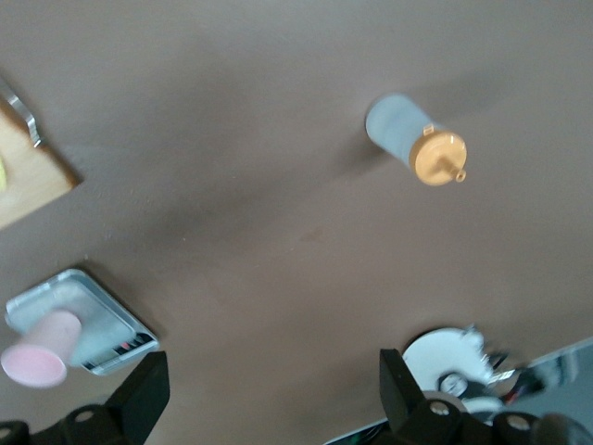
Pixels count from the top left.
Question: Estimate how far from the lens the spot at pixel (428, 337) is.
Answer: 702 mm

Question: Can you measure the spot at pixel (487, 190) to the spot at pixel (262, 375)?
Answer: 547 mm

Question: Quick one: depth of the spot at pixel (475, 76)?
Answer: 473 mm

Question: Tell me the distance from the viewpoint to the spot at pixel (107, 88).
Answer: 434 mm

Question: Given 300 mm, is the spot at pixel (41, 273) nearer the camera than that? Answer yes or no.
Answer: no

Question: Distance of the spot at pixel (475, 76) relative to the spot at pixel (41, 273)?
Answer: 700 mm

